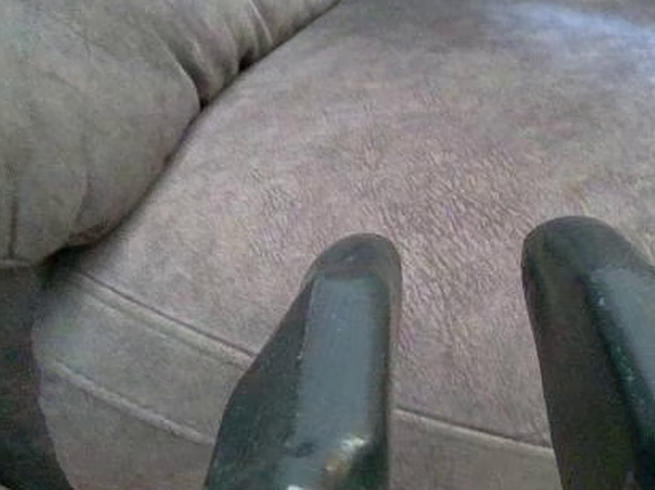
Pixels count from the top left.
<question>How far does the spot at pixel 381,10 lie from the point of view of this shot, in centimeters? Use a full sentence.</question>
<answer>The camera sees the spot at pixel 381,10 at a depth of 46.2 cm.</answer>
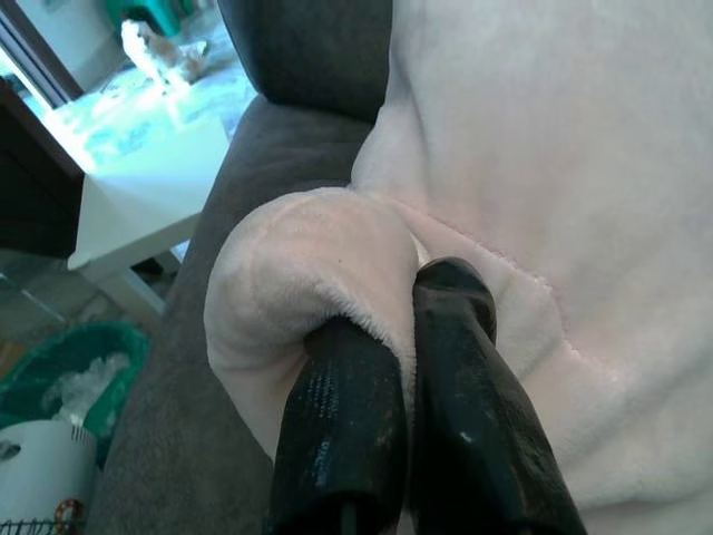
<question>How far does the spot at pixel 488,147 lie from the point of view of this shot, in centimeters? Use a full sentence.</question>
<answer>The camera sees the spot at pixel 488,147 at a depth of 10.8 cm.</answer>
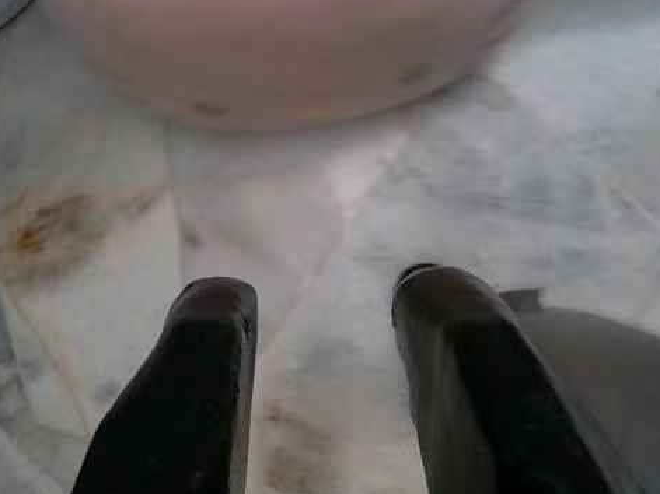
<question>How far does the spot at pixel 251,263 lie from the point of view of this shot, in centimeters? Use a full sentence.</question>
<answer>The camera sees the spot at pixel 251,263 at a depth of 64.1 cm.</answer>
